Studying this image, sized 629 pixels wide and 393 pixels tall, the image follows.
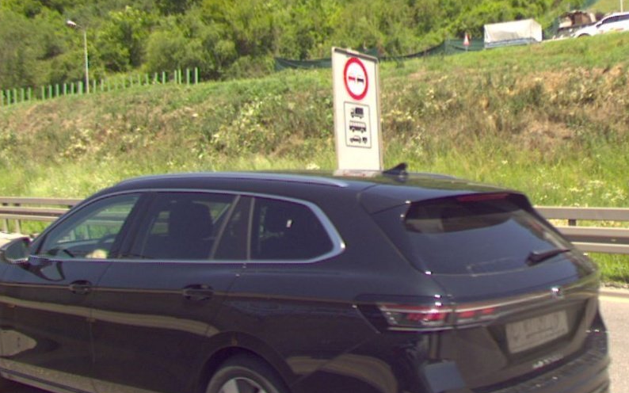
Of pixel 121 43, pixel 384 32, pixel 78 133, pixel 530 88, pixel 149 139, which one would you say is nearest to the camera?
pixel 530 88

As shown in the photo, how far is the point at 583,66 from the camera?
30.7 metres

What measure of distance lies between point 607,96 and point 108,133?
25020mm

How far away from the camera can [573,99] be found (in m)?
28.4

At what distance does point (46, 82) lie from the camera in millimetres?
70041

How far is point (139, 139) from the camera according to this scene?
39955mm

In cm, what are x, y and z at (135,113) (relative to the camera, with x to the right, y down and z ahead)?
(-979, -442, 4386)

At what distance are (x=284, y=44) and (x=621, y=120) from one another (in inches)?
1547

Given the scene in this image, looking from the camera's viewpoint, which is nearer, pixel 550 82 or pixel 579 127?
pixel 579 127

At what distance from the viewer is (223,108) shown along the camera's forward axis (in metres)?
39.4

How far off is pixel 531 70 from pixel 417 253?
28.8m

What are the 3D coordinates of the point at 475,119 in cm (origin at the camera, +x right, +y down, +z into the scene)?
(625, -290, 3010)

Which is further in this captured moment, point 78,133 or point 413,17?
point 413,17

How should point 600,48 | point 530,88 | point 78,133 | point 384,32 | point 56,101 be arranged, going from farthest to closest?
point 384,32 > point 56,101 > point 78,133 > point 600,48 > point 530,88

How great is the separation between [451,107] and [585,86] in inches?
204

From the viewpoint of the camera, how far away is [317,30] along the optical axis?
63.1 meters

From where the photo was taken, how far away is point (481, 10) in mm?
57889

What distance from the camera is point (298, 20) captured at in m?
63.4

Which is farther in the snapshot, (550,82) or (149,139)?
(149,139)

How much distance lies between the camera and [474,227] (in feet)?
9.36

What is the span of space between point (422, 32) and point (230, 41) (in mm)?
14788

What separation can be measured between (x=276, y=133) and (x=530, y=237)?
3165 cm

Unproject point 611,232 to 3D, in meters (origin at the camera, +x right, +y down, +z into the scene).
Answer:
(0.99, 0.12, 2.60)
